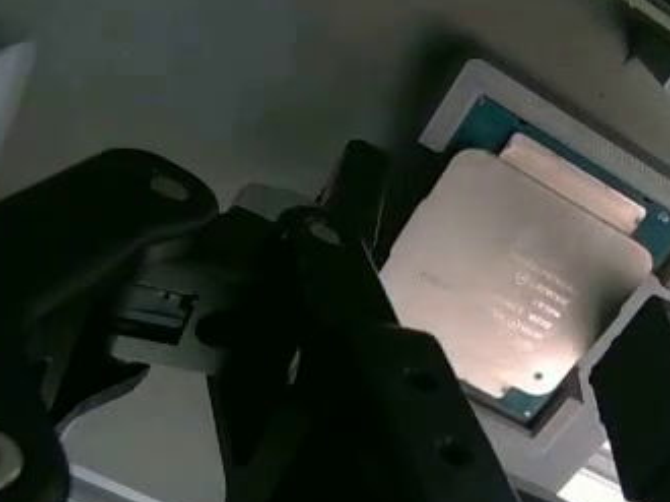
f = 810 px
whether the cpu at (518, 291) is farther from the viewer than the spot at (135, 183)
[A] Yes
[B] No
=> [A] Yes
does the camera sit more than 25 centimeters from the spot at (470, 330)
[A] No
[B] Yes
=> [A] No
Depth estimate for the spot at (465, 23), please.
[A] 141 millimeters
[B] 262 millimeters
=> [A] 141 millimeters
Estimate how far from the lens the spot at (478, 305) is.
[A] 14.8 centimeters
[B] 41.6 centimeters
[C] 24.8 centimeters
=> [A] 14.8 centimeters
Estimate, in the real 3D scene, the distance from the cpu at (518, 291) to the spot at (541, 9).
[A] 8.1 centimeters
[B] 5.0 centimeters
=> [B] 5.0 centimeters
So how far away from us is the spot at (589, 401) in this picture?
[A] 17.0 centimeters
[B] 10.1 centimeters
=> [A] 17.0 centimeters
